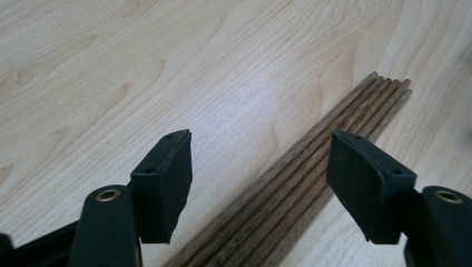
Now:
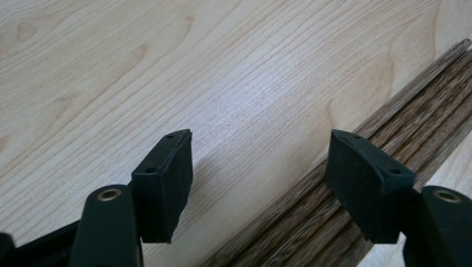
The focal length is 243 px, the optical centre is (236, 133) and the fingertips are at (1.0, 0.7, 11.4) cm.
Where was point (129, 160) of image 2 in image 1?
[116, 177]
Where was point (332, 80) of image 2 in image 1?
[275, 106]
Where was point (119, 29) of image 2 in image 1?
[104, 72]
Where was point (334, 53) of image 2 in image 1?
[277, 85]
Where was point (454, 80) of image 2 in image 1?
[365, 102]
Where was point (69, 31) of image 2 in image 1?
[62, 75]
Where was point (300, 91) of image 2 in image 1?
[250, 116]
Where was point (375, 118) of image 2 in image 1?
[308, 134]
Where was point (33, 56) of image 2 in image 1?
[32, 97]
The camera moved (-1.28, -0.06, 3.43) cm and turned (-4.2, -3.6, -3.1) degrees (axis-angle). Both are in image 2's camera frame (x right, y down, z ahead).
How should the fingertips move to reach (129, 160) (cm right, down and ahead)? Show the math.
Match in image 1: (116, 177)
Lens distortion: small
With the camera's turn undone = (116, 177) rotated by (4.2, 3.6, 3.1) degrees = (134, 152)
Shift in y = 152 − 160 = -8 px, too small to triangulate
Depth by eye ≈ 11.4 cm
Right of the camera = (x − centre x) × depth / focal length = (129 − 236) × 11.4 / 243 = -5.0 cm
Down from the camera = (y − centre y) × depth / focal length = (160 − 133) × 11.4 / 243 = 1.3 cm
From the fingertips = (right, down, depth) − fingertips = (-5.0, 1.3, 11.4) − (1.0, 0.7, 11.4) = (-6.0, 0.6, 0.0) cm
Between the fingers? no
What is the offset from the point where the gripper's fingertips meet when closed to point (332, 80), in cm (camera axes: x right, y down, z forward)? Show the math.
Match in image 1: (275, 106)
Lens distortion: small
With the camera's turn undone = (275, 106) rotated by (4.2, 3.6, 3.1) degrees = (293, 90)
Shift in x = 293 − 332 = -39 px
Pixels from centre = 293 − 236 = 57 px
Depth = (focal length × move right − pixels from centre × move ahead) / shift = (243 × (-1.28) − 57 × 3.43) / (-39) = (-311.04 − 195.51) / (-39) = -506.55 / (-39) = 13.0 cm
Right of the camera = (x − centre x) × depth / focal length = (332 − 236) × 13.0 / 243 = 5.1 cm
Down from the camera = (y − centre y) × depth / focal length = (80 − 133) × 13.0 / 243 = -2.8 cm
From the fingertips = (right, down, depth) − fingertips = (5.1, -2.8, 13.0) − (1.0, 0.7, 11.4) = (4.1, -3.5, 1.6) cm
Between the fingers? no
